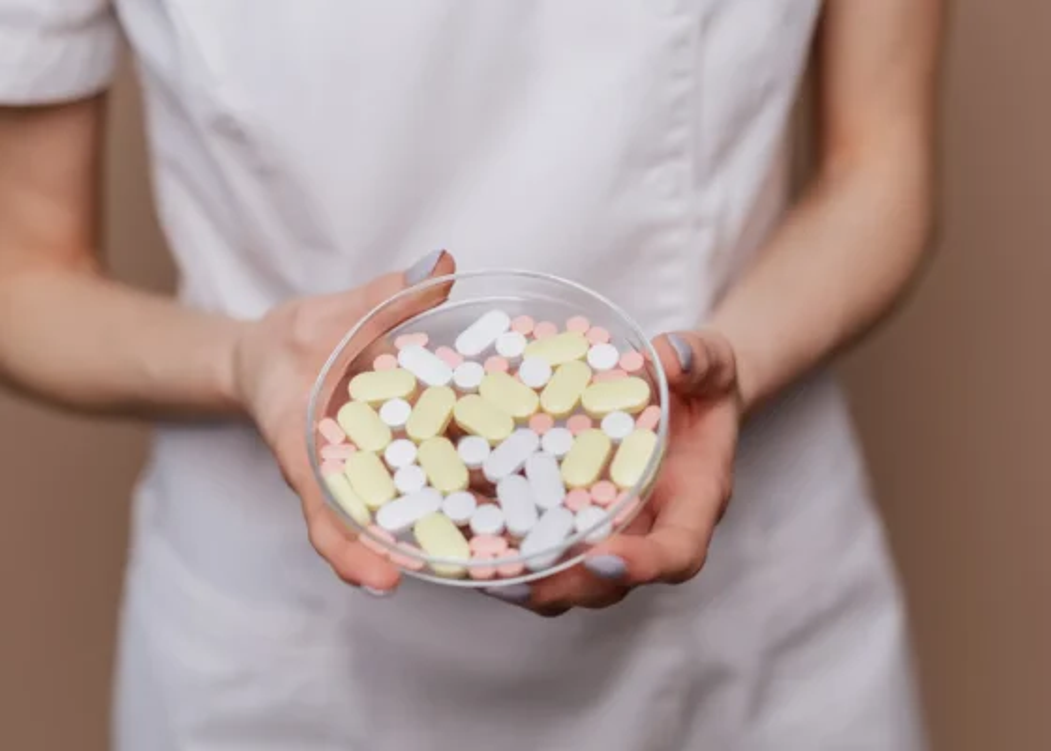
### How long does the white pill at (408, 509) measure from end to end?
roughly 1.9 centimetres

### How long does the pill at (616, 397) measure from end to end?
roughly 1.9 centimetres

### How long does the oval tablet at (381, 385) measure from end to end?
roughly 1.9 centimetres

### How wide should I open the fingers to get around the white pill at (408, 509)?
roughly 0.8 centimetres

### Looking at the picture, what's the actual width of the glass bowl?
roughly 9.9 centimetres

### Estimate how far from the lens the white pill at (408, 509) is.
roughly 53.5 centimetres

